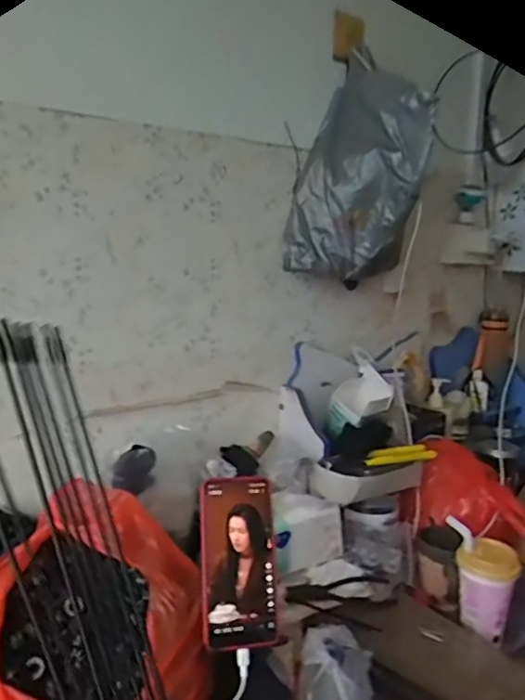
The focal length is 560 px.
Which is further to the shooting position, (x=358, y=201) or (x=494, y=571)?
(x=358, y=201)

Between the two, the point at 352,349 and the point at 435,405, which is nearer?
the point at 352,349

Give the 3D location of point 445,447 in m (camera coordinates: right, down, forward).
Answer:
(0.332, 0.177, 1.011)

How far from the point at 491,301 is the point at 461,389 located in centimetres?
28.2

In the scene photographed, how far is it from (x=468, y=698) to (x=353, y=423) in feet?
1.620

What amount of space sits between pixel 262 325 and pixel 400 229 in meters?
0.294

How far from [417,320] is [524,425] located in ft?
1.395

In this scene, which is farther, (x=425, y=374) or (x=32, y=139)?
(x=425, y=374)

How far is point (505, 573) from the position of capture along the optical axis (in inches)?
30.06

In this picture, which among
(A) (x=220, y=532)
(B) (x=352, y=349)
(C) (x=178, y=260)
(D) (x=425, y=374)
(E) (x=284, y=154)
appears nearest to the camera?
(A) (x=220, y=532)

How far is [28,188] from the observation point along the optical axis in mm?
752

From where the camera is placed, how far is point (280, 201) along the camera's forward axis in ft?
3.295

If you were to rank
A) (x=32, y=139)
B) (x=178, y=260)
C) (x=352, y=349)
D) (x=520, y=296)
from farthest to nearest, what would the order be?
(x=520, y=296) > (x=352, y=349) > (x=178, y=260) > (x=32, y=139)

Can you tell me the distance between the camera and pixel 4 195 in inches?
29.15

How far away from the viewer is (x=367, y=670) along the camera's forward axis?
64.0 cm

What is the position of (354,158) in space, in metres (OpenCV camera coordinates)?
(0.153, -0.317, 0.923)

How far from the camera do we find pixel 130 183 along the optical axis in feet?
2.728

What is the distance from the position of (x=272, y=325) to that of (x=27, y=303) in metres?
0.436

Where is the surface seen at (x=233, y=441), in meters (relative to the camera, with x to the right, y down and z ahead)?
(-0.053, 0.165, 1.004)

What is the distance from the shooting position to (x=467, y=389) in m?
1.344

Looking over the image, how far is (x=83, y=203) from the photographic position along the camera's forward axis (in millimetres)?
794

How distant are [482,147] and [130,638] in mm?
1218

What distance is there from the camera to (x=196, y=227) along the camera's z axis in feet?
2.976
